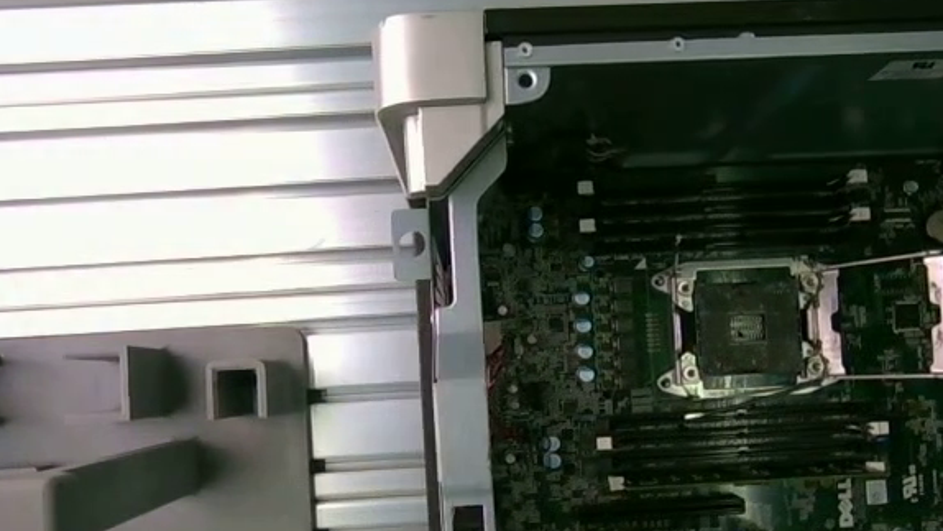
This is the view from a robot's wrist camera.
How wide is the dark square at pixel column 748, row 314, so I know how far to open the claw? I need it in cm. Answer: Looks like 5.6 cm.
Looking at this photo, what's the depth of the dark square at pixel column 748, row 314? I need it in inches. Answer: Depth: 14.0 in.
